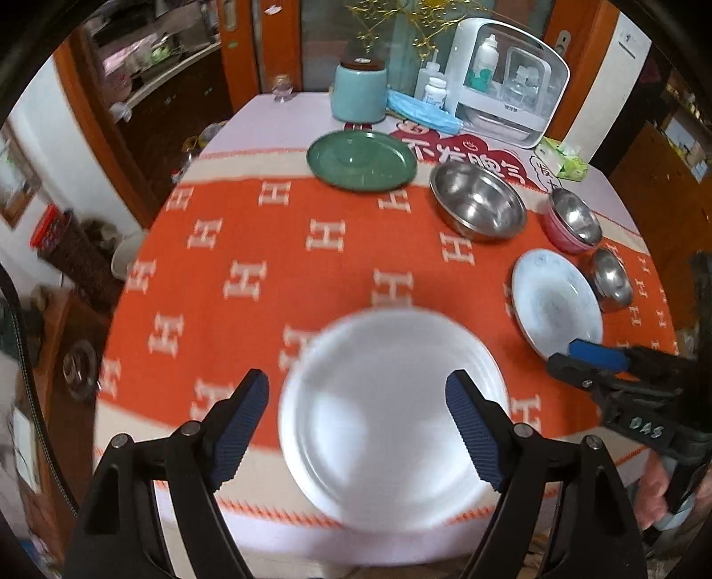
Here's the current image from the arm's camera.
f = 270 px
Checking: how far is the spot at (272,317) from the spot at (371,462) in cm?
18
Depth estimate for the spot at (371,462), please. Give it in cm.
23
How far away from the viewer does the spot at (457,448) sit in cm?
24
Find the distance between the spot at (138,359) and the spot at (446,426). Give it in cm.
36
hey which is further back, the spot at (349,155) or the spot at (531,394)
spot at (349,155)
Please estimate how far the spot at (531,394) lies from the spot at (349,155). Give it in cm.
45
